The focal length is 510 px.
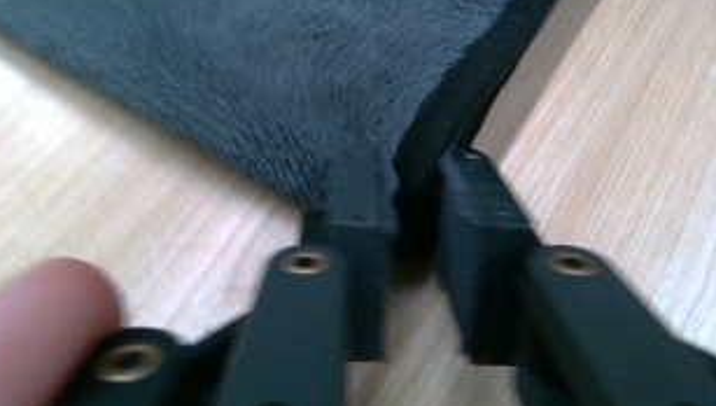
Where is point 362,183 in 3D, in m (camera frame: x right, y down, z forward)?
(0.001, -0.003, 0.086)

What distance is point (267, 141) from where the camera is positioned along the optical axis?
0.106 meters

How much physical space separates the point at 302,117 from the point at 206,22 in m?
0.040

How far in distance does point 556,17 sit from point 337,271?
0.352ft

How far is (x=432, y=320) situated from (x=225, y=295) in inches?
1.75

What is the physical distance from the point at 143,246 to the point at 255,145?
0.036 metres

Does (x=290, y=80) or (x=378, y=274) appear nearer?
(x=378, y=274)

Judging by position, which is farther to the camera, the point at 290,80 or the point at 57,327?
the point at 290,80

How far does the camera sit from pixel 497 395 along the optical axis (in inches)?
4.00

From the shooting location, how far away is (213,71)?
0.380 ft

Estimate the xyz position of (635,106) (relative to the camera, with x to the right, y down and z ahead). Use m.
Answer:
(0.071, -0.025, 0.128)

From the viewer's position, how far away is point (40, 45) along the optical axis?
0.413 feet

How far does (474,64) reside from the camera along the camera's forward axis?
0.116m

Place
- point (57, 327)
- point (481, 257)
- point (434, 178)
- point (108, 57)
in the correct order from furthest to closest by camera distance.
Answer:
point (108, 57)
point (434, 178)
point (481, 257)
point (57, 327)

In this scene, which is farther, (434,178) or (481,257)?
(434,178)

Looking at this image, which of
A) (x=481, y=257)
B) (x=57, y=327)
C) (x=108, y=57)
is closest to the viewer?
(x=57, y=327)

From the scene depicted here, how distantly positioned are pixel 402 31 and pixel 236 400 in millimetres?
96

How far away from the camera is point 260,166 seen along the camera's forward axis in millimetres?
105

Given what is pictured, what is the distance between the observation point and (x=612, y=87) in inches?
5.14

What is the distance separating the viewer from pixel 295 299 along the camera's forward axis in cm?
6.5

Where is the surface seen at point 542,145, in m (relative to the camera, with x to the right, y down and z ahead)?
(0.045, -0.014, 0.124)

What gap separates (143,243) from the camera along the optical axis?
4.52 inches

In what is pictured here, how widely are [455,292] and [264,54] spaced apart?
71mm
